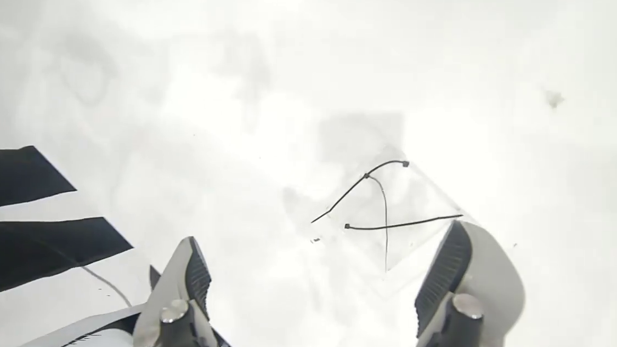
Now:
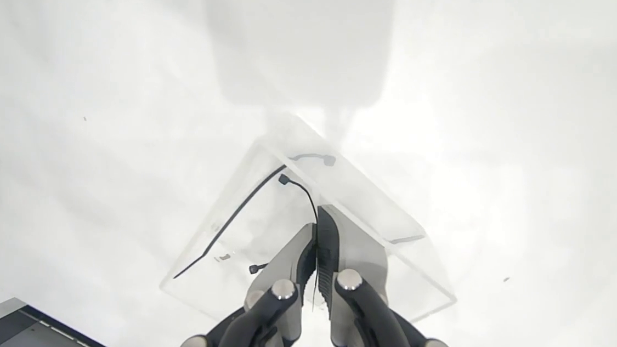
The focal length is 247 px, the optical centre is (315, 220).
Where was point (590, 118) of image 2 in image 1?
[530, 136]
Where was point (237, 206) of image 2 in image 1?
[331, 201]
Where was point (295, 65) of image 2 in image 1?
[369, 124]
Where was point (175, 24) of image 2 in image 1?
[315, 113]
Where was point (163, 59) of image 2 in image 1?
[306, 127]
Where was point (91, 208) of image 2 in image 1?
[244, 208]
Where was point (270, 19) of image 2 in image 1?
[358, 107]
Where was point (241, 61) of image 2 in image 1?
[343, 125]
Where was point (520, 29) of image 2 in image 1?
[478, 101]
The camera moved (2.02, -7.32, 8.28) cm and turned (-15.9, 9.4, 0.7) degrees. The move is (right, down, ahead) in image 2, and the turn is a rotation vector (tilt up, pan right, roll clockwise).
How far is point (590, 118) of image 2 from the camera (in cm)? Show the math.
Match in image 1: (530, 136)
Lens distortion: small
With the camera's turn undone = (530, 136) rotated by (15.9, -9.4, -0.7) degrees = (489, 64)
Shift in x = 489 − 590 = -101 px
Pixels from centre = 489 − 315 = 174 px
Depth = (focal length × move right − pixels from centre × move ahead) ÷ shift = (247 × 2.02 − 174 × 8.28) ÷ (-101) = (498.94 − 1440.72) ÷ (-101) = -941.78 ÷ (-101) = 9.3 cm
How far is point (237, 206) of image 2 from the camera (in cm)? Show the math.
Match in image 1: (331, 201)
Lens distortion: small
With the camera's turn undone = (331, 201) rotated by (15.9, -9.4, -0.7) degrees = (289, 128)
Shift in y = 128 − 206 = -78 px
Pixels from centre = 128 − 220 = -92 px
Depth = (focal length × move down − pixels from centre × move ahead) ÷ shift = (247 × (-7.32) − (-92) × 8.28) ÷ (-78) = (-1808.04 − (-761.76)) ÷ (-78) = -1046.28 ÷ (-78) = 13.4 cm
